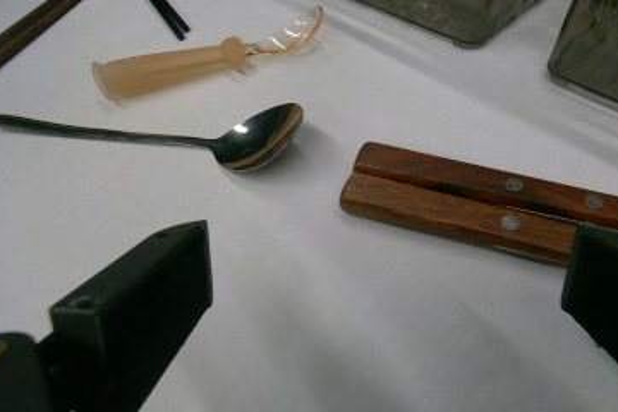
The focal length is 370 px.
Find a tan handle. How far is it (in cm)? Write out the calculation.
Pixel: (133, 76)
Endpoints: (97, 83), (245, 54)
Size in pixels = sqrt((245 - 97)^2 + (83 - 54)^2) = 151 px
Actual size: about 7.9 cm
Distance = focal length * actual size / size in pixels = 370 * 7.9 / 151 = 19.4 cm
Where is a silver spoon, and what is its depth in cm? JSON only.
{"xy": [246, 148], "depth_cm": 15.8}
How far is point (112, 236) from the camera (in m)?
0.15
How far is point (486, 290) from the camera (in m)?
0.12
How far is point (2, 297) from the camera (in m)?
0.14
